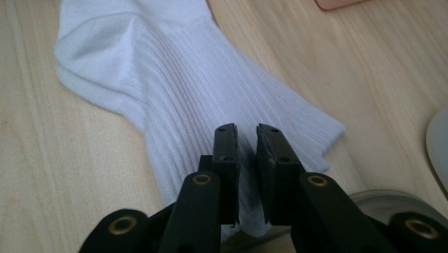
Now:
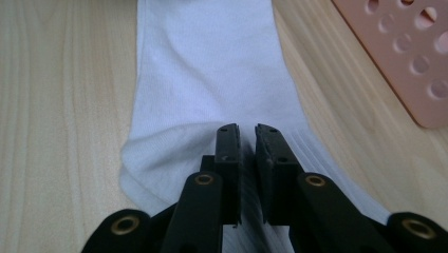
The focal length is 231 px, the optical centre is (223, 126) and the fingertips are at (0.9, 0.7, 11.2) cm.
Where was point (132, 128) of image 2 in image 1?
[60, 26]
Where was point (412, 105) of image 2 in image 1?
out of view
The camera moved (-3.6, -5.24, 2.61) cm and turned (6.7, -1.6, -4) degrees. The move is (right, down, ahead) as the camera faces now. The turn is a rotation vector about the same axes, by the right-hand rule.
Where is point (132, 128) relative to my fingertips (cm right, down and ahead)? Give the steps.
In image 1: (60, 26)
Lens distortion: small
Corrected for the turn = (60, 26) rotated by (-6.7, 1.6, 4) degrees = (82, 48)
Shift in y = 48 − 128 = -80 px
Pixels from centre = 48 − 126 = -78 px
Depth = (focal length × move down − pixels from centre × move ahead) ÷ shift = (231 × (-5.24) − (-78) × 2.61) ÷ (-80) = (-1210.44 − (-203.58)) ÷ (-80) = -1006.86 ÷ (-80) = 12.6 cm
Right of the camera = (x − centre x) × depth ÷ focal length = (132 − 223) × 12.6 ÷ 231 = -5.0 cm
Down from the camera = (y − centre y) × depth ÷ focal length = (128 − 126) × 12.6 ÷ 231 = 0.1 cm
Offset = (right, down, depth) − fingertips = (-5.0, 0.1, 12.6) − (0.9, 0.7, 11.2) = (-5.9, -0.6, 1.4) cm
Would the fingertips close on that exact spot? no
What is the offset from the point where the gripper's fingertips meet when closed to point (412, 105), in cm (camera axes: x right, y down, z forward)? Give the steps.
In image 1: out of view, so can't triangulate
Estimated depth ≈ 12.3 cm
Right of the camera = (x − centre x) × depth ÷ focal length = (412 − 223) × 12.3 ÷ 231 = 10.1 cm
Down from the camera = (y − centre y) × depth ÷ focal length = (105 − 126) × 12.3 ÷ 231 = -1.1 cm
Offset = (right, down, depth) − fingertips = (10.1, -1.1, 12.3) − (0.9, 0.7, 11.2) = (9.2, -1.8, 1.1) cm
Would the fingertips close on that exact spot? no
